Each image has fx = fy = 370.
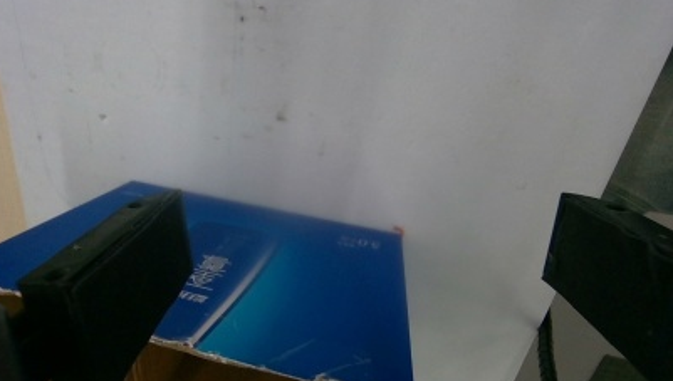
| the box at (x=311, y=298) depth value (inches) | 8.5 |
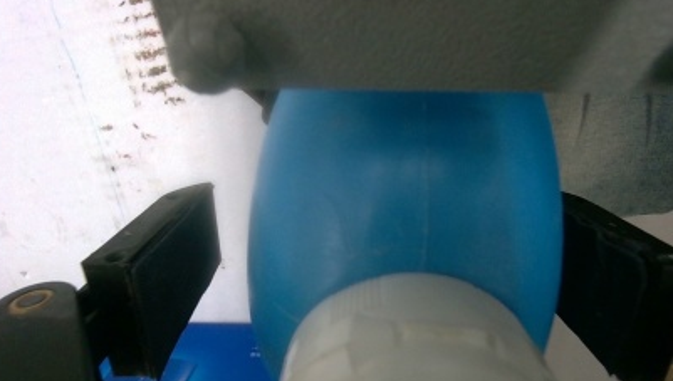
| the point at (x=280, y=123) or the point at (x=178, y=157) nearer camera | point at (x=280, y=123) |
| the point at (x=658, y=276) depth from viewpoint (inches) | 2.6 |
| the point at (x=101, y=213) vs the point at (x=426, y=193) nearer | point at (x=426, y=193) |
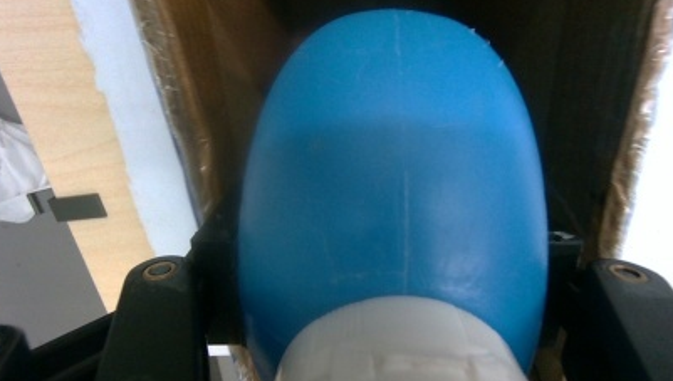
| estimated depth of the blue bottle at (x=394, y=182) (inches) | 2.5 |
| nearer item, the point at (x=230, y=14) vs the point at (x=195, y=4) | point at (x=195, y=4) |
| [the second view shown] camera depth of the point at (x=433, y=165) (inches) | 2.5 |
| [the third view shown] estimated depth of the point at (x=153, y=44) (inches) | 2.8 |
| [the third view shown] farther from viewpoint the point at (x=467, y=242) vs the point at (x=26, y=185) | point at (x=26, y=185) |
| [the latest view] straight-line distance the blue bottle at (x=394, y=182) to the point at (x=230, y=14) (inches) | 3.3 |
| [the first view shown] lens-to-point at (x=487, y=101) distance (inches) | 10.5 |
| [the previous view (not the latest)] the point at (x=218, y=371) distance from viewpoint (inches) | 10.7 |
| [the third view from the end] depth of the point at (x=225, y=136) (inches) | 11.7 |
